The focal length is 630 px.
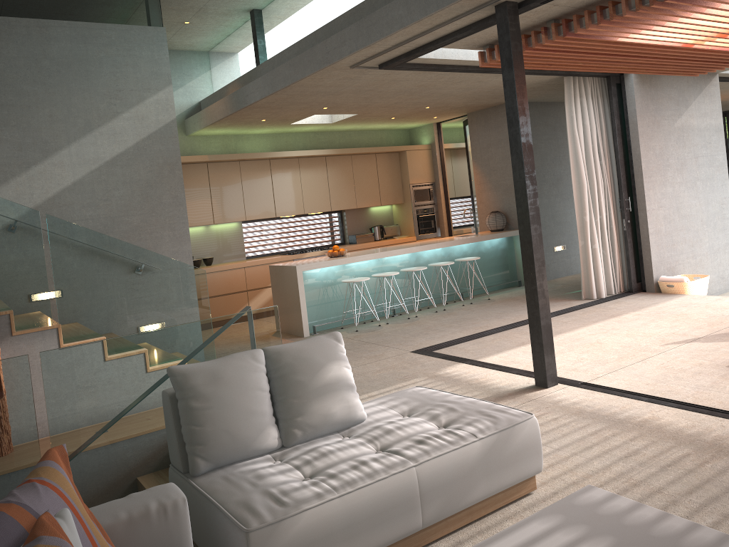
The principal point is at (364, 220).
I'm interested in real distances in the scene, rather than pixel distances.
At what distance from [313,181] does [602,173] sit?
15.1 feet

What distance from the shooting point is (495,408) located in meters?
3.27

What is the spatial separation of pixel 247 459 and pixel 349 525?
0.70m

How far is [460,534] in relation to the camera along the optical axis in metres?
2.85

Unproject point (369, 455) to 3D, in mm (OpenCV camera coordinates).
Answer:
(24, 1067, 2860)

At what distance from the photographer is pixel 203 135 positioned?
10.00 m

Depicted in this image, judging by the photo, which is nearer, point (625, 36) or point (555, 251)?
point (625, 36)

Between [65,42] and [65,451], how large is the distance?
5.54 meters

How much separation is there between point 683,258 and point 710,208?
3.44 feet

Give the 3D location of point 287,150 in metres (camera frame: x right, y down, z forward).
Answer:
(-1.32, -1.20, 10.82)

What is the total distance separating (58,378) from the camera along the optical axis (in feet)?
10.5

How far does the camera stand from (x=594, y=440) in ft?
12.2

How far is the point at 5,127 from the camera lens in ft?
20.2

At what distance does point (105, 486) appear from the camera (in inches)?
130

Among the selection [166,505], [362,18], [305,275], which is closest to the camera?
[166,505]

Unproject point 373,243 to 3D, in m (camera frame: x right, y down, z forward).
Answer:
(0.15, 0.40, 10.94)

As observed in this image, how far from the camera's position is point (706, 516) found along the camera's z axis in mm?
2772

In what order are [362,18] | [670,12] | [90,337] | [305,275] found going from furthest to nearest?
[305,275] → [362,18] → [90,337] → [670,12]

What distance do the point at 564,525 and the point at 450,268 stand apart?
6.54m

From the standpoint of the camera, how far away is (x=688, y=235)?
8822 mm

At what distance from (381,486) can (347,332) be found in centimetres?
524

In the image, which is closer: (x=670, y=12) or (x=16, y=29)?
(x=670, y=12)

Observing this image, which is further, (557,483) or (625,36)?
(625,36)
